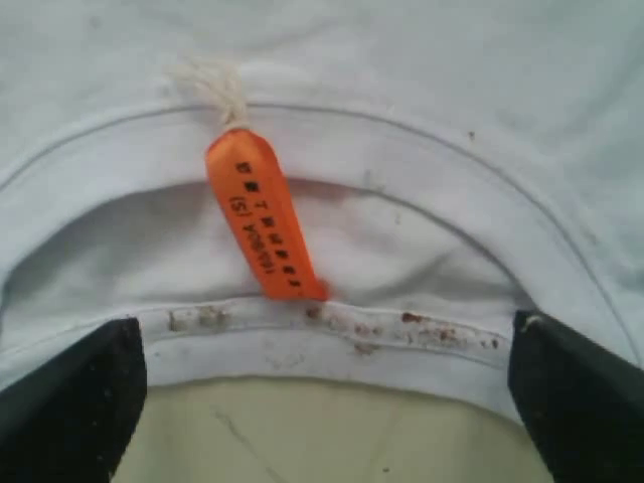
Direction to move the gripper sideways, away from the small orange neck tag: right.
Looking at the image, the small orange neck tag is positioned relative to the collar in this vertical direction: up.
